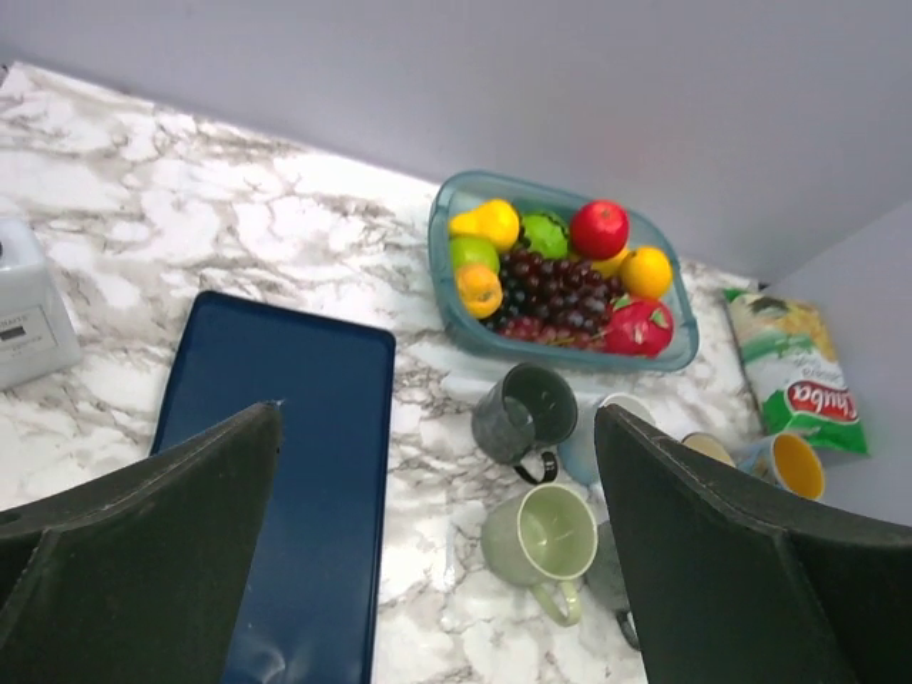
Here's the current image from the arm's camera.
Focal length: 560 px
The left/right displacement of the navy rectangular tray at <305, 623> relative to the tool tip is 5.0 in left.
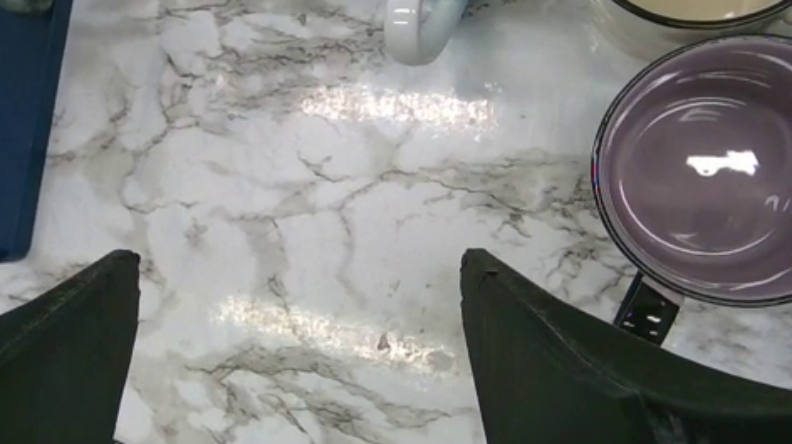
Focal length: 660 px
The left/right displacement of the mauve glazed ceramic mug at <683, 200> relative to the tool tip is 6.0 in right.
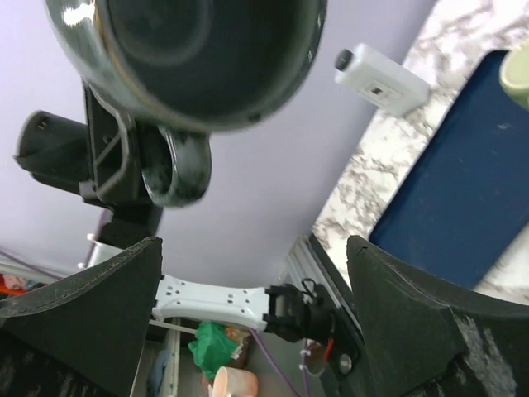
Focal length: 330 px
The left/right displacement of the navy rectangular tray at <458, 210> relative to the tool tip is 11.1 in right.
